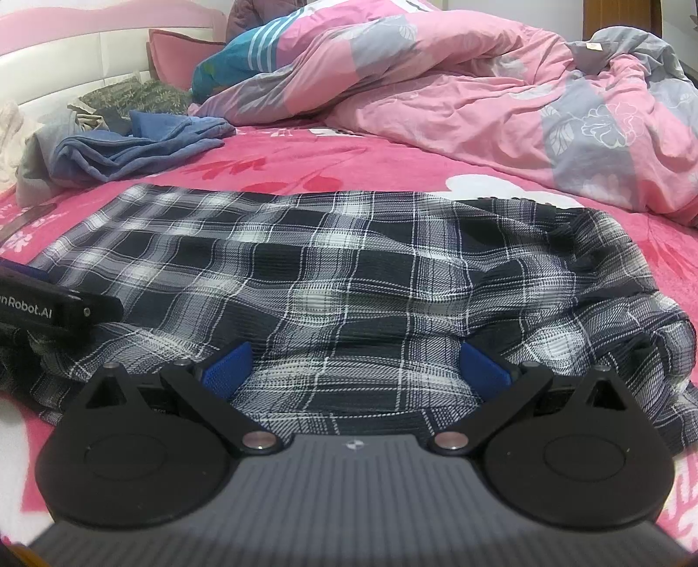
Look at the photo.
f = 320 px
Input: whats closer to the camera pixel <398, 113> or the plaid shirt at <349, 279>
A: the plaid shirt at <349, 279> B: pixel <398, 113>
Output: A
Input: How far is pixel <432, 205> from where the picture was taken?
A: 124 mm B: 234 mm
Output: B
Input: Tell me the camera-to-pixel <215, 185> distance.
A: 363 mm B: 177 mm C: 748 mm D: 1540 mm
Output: A
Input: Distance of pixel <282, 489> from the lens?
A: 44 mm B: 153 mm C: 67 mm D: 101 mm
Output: A
